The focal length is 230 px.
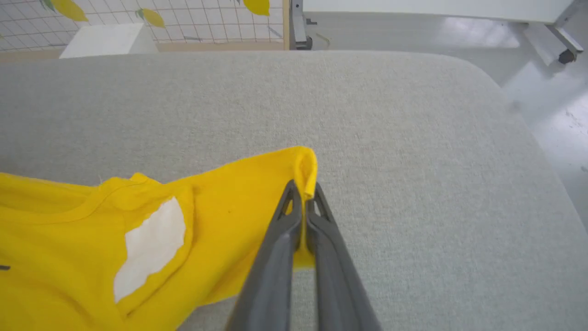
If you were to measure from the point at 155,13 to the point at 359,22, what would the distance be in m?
0.762

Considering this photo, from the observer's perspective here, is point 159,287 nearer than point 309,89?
Yes

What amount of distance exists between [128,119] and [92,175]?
0.234ft

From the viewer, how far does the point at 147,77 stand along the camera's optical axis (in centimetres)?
28.4

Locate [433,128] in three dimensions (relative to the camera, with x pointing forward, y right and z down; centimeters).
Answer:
(25.7, 15.9, -4.2)

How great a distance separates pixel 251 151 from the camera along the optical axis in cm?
22.6

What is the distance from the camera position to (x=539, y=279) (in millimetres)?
184

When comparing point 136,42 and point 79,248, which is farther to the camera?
point 136,42

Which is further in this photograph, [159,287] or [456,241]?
[456,241]

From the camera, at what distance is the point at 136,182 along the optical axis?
188mm

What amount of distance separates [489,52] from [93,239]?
134.0 cm

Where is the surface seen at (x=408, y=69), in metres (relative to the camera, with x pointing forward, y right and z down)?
(0.309, 0.157, -0.131)

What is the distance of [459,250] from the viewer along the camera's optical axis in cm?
19.2

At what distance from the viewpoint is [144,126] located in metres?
0.240

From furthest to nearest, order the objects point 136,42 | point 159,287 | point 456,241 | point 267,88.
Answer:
point 136,42 → point 267,88 → point 456,241 → point 159,287

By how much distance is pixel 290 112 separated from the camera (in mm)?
255

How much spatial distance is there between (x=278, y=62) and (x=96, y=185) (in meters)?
0.247

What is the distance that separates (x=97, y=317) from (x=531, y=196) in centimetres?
38.3

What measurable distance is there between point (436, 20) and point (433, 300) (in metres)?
1.183

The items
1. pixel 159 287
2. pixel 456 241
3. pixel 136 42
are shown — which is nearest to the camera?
pixel 159 287

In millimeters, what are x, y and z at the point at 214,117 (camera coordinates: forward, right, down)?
(248, -88, -52)

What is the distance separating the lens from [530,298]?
177 mm

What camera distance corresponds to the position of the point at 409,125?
10.05 inches
